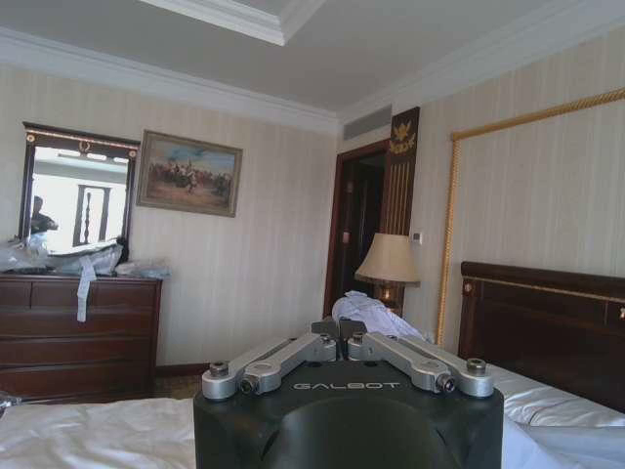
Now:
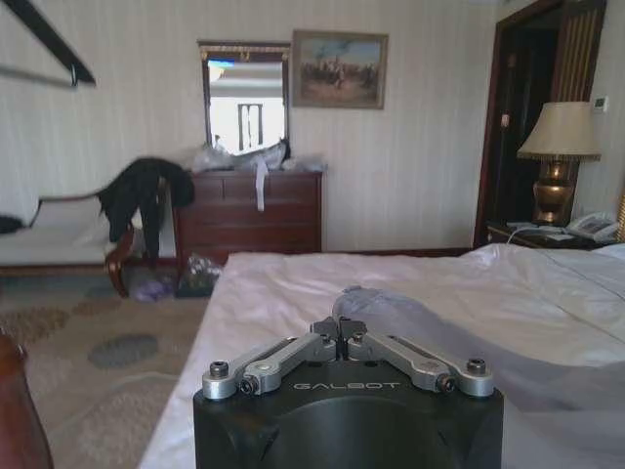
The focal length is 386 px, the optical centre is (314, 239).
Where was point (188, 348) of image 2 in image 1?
out of view
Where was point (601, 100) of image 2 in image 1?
[417, 234]
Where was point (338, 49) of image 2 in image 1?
[192, 155]
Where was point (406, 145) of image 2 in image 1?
[256, 253]
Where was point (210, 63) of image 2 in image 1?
[37, 148]
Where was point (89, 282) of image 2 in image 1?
out of view
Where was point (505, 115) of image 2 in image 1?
[346, 233]
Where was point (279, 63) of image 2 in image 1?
[126, 159]
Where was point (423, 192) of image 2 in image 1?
[271, 301]
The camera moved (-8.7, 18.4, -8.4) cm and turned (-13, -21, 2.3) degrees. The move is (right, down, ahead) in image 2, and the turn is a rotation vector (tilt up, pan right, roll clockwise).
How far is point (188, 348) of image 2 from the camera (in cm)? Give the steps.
In image 1: out of view, so can't triangulate
Estimated depth: about 213.0 cm
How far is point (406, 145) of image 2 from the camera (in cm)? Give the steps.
In image 1: (256, 253)
Lens distortion: small
Without the rotation = (256, 253) rotated by (13, 21, -2.3) degrees = (399, 163)
Shift in y = 163 - 145 = 18 px
Pixels from centre = 163 - 239 = -76 px
Depth = (focal length * move down - pixels from centre * move ahead) / shift = (386 * 18.4 - (-76) * (-8.4)) / 18 = (7102.4 - 638.4) / 18 = 6464 / 18 = 359.1 cm
